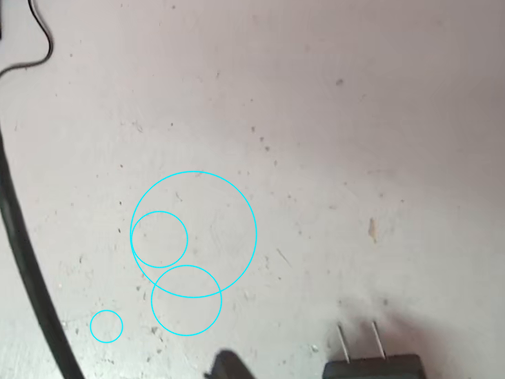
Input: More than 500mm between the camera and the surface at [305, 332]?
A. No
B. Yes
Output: A
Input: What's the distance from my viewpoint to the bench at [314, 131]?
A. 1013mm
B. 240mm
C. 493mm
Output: B
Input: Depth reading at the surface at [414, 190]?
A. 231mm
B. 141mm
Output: A
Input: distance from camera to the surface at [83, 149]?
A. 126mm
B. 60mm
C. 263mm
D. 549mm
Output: C
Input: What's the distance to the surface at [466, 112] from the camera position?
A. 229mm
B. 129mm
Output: A
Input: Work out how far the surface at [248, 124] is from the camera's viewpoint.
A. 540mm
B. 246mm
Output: B
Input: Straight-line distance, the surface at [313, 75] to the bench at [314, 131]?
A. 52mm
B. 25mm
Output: B
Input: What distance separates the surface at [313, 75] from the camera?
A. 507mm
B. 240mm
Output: B
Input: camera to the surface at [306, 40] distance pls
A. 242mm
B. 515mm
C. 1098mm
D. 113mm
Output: A
